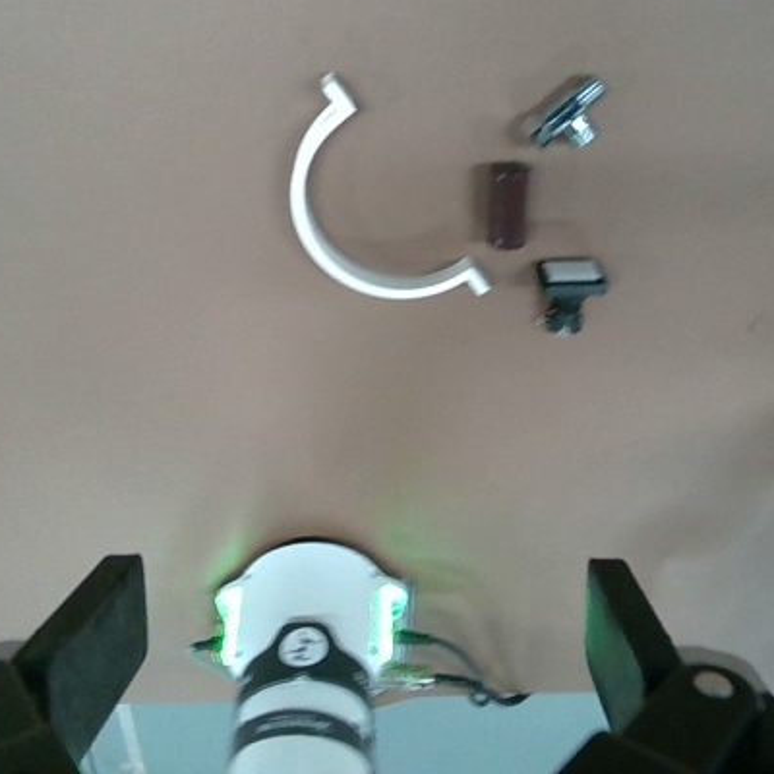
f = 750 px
How far am I from the curved white bracket, measured at the fingertips in m? Answer: 0.428 m
